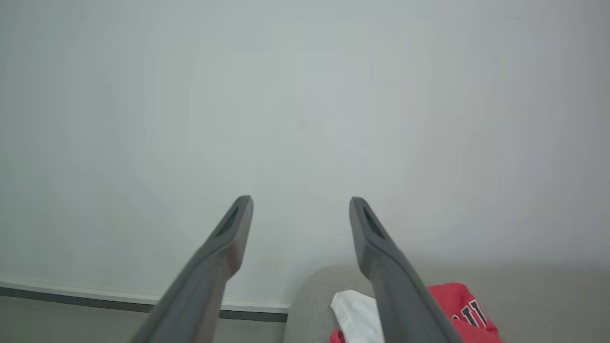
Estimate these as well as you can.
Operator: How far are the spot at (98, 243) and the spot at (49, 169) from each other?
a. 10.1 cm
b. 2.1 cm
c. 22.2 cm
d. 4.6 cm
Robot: c.
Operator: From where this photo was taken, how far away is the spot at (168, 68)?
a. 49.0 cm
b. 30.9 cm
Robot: a.
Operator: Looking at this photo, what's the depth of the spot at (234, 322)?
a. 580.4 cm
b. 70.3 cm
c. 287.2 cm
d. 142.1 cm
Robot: b.
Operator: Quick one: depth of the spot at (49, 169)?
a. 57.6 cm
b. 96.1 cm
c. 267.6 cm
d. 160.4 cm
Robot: a.
